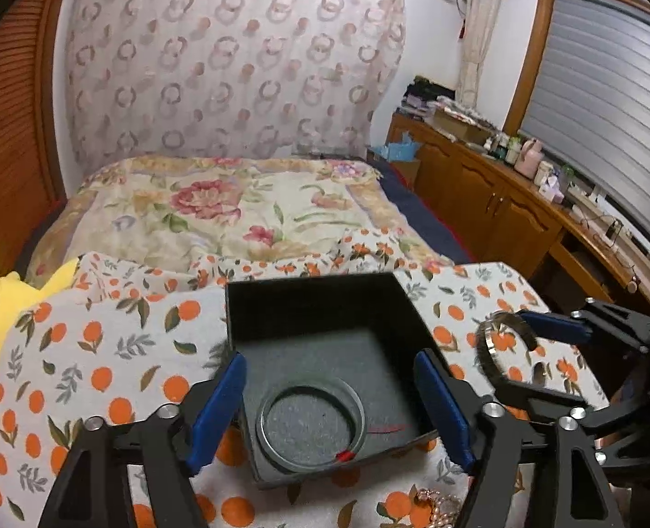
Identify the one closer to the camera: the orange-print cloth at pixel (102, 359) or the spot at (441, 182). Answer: the orange-print cloth at pixel (102, 359)
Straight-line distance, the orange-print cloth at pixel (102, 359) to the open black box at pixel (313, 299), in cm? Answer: 18.2 centimeters
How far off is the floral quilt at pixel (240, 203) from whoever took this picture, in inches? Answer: 35.6 inches
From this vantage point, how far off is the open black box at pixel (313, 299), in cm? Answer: 20.7 centimeters
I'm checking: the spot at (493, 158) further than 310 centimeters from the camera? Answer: nope
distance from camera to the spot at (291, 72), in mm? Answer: 1541 millimeters
